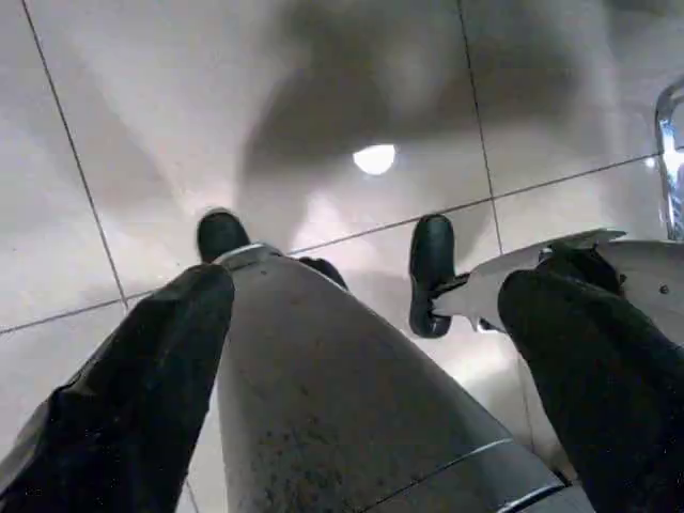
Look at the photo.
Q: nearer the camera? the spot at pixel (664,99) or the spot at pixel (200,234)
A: spot at pixel (200,234)
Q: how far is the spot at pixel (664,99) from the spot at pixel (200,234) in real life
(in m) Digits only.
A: 0.619
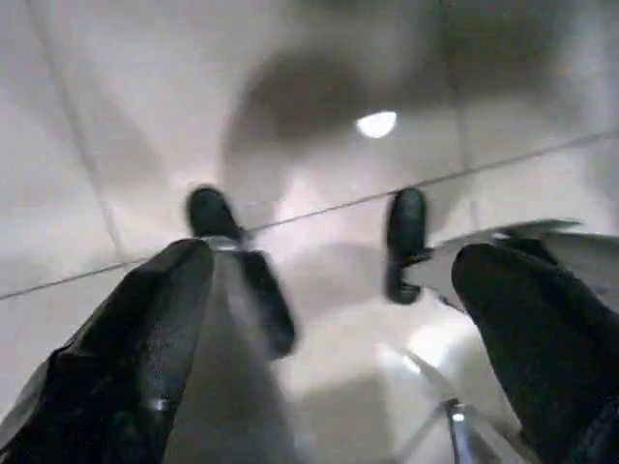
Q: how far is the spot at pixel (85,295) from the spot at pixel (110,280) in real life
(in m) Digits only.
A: 0.035
